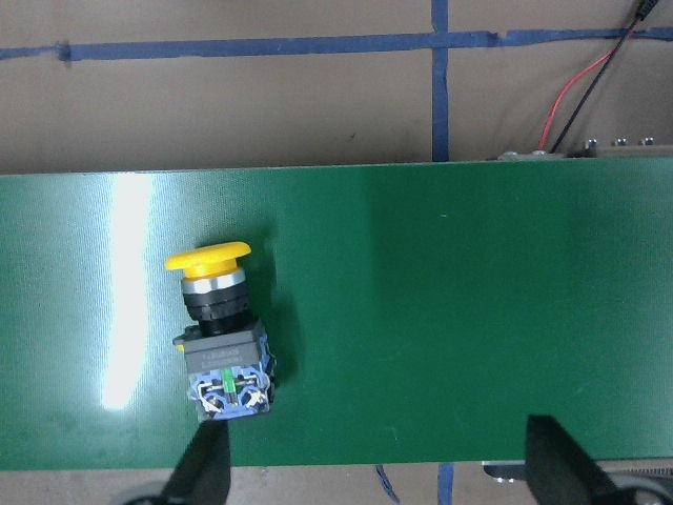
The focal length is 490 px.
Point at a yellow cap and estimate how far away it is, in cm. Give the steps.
Pixel: (213, 260)
Opposite edges: (172, 270), (249, 253)
Size in the image = sqrt((249 - 172)^2 + (270 - 253)^2) = 79 px
Real size ≈ 3.5 cm
Distance = focal length * real size / size in the image = 490 * 3.5 / 79 = 21.7 cm
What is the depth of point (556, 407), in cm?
24.8
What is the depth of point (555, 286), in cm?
24.5
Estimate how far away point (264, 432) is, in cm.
24.9
